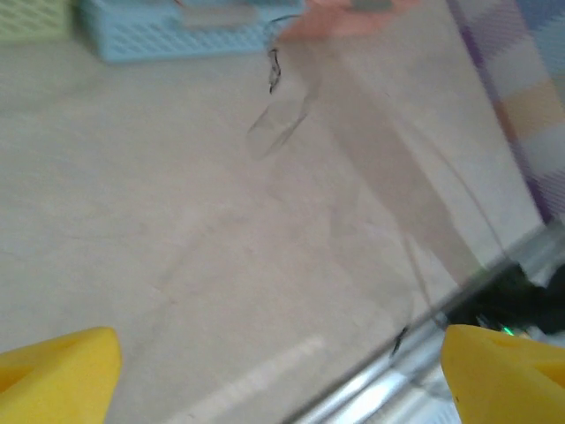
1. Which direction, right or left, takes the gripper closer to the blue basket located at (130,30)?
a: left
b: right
a
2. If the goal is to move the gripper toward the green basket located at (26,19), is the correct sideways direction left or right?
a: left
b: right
a
